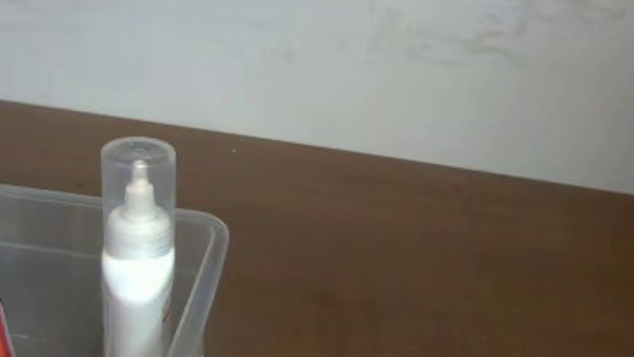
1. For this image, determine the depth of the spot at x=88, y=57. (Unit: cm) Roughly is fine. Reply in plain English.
The depth of the spot at x=88, y=57 is 61 cm.
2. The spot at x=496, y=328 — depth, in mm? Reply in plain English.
The camera is separated from the spot at x=496, y=328 by 390 mm.
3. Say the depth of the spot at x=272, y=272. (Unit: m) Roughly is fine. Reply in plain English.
The range from the camera to the spot at x=272, y=272 is 0.41 m.
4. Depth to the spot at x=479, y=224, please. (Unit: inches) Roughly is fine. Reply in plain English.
Relative to the camera, the spot at x=479, y=224 sits at a depth of 21 in.
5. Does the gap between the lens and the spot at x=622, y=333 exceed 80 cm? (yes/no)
no
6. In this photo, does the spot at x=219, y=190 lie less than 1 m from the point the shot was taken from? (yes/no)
yes
